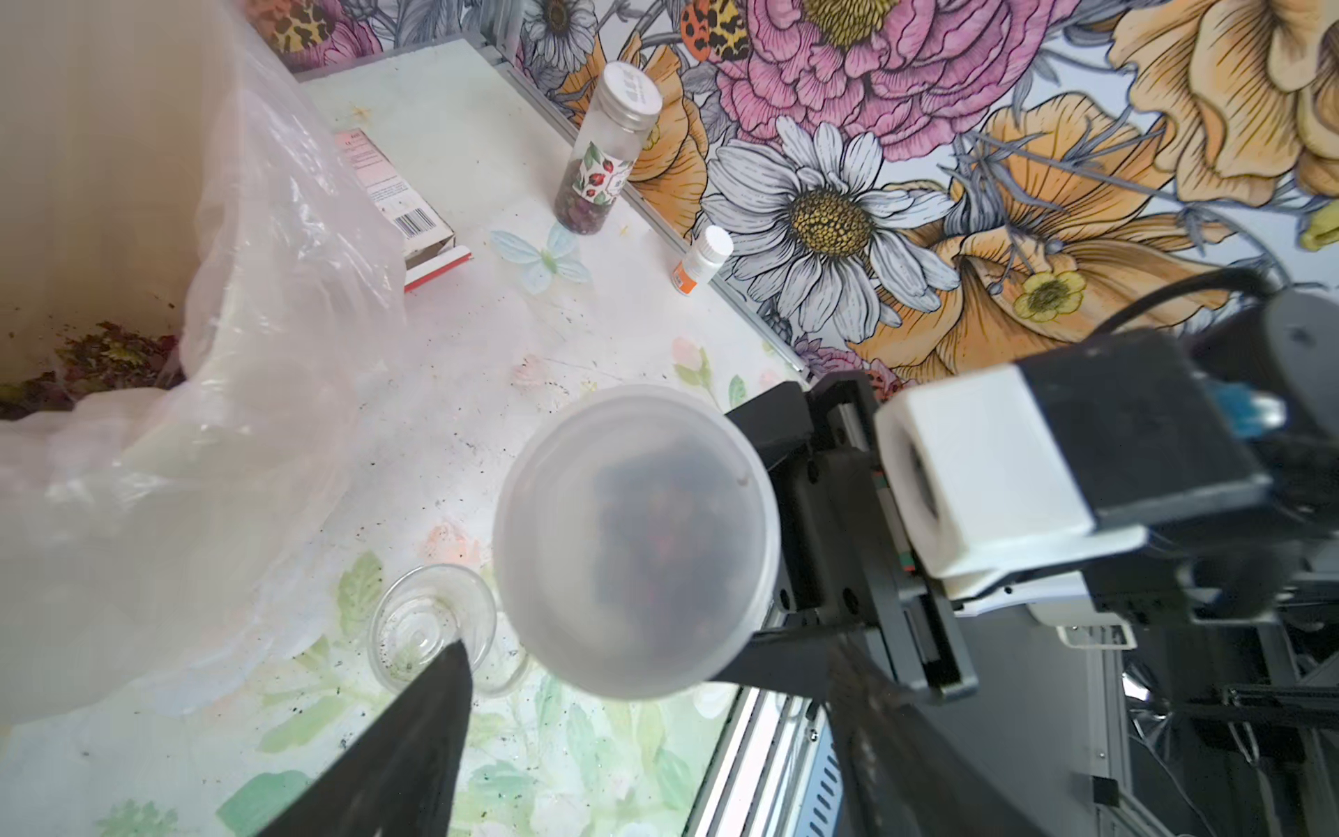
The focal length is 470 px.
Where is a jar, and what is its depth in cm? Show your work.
Pixel: (621, 120)
Edges: (577, 138), (634, 161)
Span in the image = √((634 - 577)² + (161 - 138)²) = 61 px
Physical span ≈ 6.4 cm
Depth = focal length · physical span / span in the image = 470 · 6.4 / 61 = 49.3 cm
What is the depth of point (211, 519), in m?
0.13
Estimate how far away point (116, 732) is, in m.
0.27
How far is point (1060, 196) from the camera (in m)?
0.47
